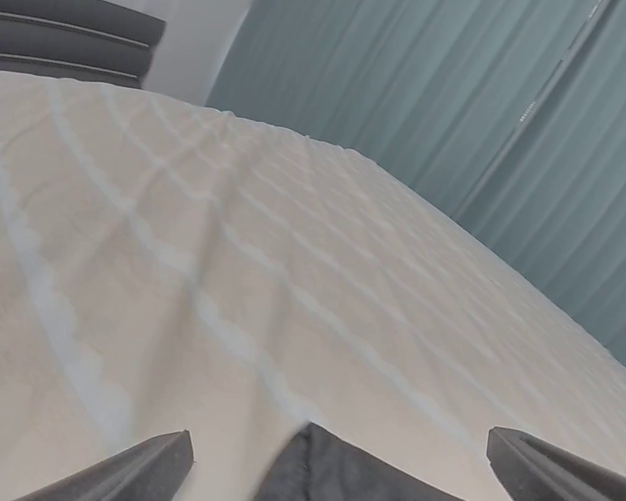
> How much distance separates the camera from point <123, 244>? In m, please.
0.184 meters
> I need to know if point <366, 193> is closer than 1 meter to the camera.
yep
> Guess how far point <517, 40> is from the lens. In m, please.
1.105 meters
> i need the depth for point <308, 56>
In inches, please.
64.2 inches
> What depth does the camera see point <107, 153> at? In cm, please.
27.1 centimeters
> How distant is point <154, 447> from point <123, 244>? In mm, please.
143 millimeters
